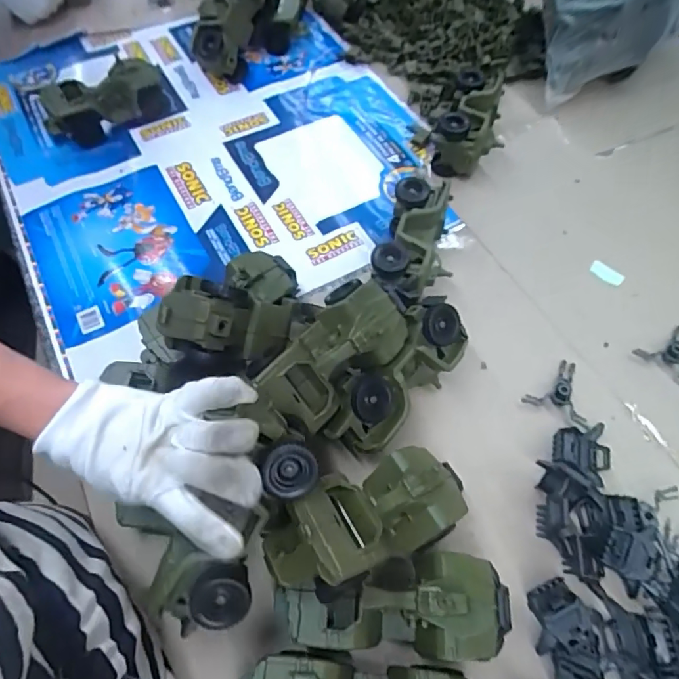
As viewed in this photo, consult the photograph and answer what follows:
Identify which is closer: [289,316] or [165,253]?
[289,316]

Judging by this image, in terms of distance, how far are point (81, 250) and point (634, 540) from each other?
0.73m

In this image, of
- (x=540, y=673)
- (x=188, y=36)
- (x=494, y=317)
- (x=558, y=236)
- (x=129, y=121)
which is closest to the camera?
(x=540, y=673)

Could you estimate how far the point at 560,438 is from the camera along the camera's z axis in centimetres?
53.0

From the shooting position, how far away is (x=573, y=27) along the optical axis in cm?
74.7

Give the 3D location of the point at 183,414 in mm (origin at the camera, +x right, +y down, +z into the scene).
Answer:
(-112, 54, 354)

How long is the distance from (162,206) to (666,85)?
2.701ft

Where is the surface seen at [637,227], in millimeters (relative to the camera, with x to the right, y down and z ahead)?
(422, -158, 697)

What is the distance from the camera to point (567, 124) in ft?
2.58

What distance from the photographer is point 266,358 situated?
0.47m

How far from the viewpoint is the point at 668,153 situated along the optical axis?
76.4 cm

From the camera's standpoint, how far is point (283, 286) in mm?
575

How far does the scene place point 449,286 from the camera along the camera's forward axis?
2.007ft

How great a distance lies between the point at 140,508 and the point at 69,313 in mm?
309

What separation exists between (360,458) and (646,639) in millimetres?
296

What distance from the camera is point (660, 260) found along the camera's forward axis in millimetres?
670

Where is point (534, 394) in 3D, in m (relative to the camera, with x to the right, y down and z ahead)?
(0.223, 0.062, 0.561)

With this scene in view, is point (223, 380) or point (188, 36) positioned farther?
point (188, 36)

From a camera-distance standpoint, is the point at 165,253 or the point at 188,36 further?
the point at 188,36

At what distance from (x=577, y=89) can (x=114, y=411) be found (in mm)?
838

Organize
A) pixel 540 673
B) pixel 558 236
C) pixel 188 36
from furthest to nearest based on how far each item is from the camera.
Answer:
pixel 188 36
pixel 558 236
pixel 540 673

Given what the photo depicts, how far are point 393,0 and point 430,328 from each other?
0.71 meters

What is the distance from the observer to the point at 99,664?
296 mm
